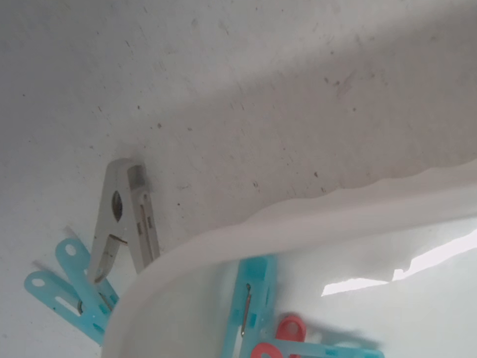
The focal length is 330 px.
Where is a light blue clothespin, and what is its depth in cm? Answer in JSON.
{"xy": [255, 288], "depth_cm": 13.0}
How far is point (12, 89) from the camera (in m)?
0.133
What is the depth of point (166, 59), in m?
0.121
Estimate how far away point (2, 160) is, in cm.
14.5
